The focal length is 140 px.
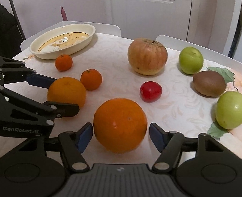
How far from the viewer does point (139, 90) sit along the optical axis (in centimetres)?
21.5

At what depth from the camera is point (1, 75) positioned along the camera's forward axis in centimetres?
11.6

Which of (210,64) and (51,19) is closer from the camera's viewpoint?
(210,64)

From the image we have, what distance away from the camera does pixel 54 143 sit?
8.6cm

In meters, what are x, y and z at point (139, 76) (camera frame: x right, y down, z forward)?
(0.034, -0.041, 0.255)

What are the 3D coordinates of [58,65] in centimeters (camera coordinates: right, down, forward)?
(-13.1, -6.8, 26.9)

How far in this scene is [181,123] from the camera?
18.2 centimetres

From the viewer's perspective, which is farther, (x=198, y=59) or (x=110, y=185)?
(x=198, y=59)

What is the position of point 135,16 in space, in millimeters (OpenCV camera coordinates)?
(134, -767, 1146)

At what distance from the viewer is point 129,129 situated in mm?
120

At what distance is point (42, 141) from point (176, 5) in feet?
3.966

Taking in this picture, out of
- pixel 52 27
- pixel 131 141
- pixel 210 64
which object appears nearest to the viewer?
pixel 131 141

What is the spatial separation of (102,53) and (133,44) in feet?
0.361

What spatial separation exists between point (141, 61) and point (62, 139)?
7.10 inches

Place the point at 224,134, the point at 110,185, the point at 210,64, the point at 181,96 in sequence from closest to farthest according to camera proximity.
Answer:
the point at 110,185 < the point at 224,134 < the point at 181,96 < the point at 210,64

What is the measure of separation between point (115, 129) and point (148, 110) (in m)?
0.096

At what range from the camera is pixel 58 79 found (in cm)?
18.5

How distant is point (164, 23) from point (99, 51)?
38.96 inches

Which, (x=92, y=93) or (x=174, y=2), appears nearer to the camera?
(x=92, y=93)

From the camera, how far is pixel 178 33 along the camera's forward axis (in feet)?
3.390

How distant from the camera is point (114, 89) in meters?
0.235

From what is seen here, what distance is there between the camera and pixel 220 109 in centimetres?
15.9

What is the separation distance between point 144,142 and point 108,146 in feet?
0.204
